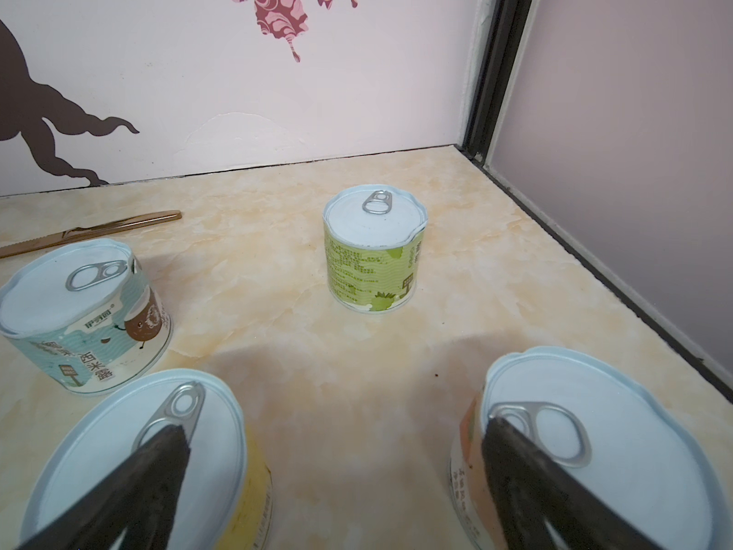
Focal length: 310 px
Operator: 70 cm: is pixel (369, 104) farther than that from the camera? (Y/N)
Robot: N
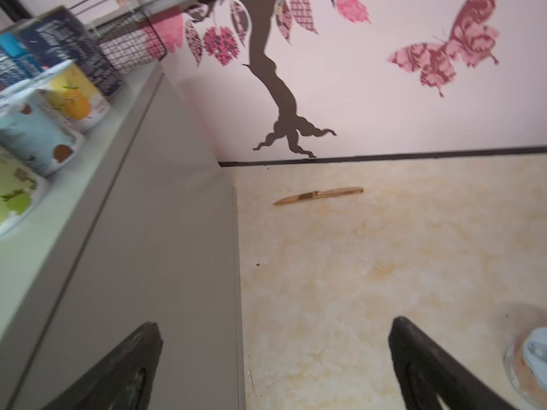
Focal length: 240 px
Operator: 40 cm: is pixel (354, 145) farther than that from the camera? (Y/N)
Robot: Y
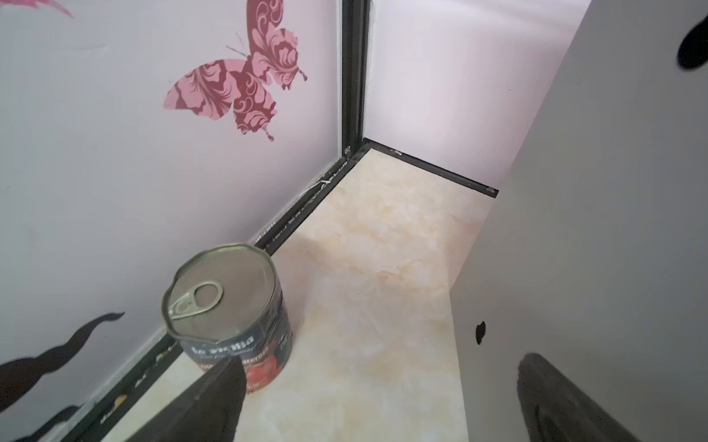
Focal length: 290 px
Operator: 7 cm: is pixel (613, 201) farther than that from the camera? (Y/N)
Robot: Y
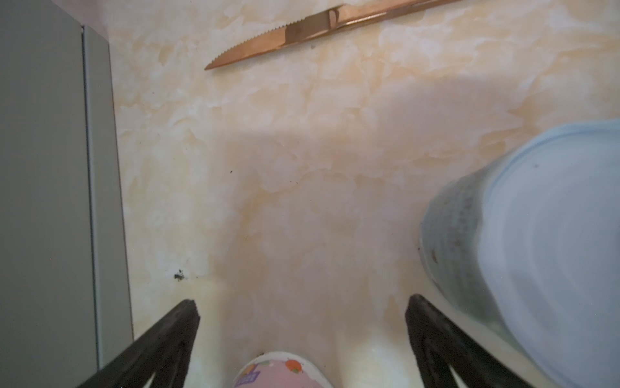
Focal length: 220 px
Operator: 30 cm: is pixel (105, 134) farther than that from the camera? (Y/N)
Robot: N
